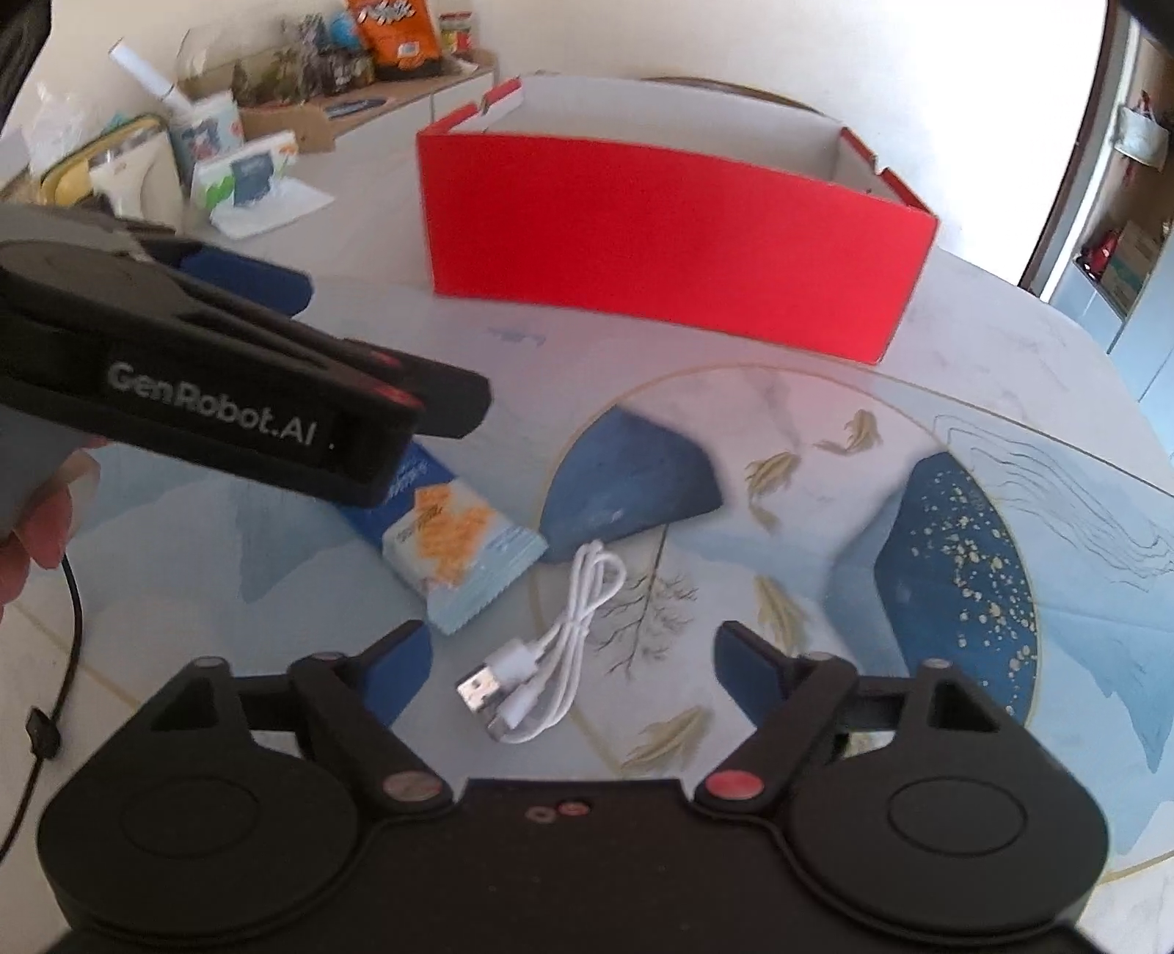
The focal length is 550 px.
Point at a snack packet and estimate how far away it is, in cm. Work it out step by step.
Position in the image: (458, 551)
Edges: (396, 572), (479, 496)
Size in pixels = sqrt((479 - 396)^2 + (572 - 496)^2) = 113 px
Physical size ≈ 4.2 cm
Distance from the camera = focal length * physical size / size in pixels = 550 * 4.2 / 113 = 20.4 cm
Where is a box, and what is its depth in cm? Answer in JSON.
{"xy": [625, 197], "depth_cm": 24.1}
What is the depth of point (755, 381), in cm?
27.6
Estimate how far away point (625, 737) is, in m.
0.17
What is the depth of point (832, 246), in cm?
23.7
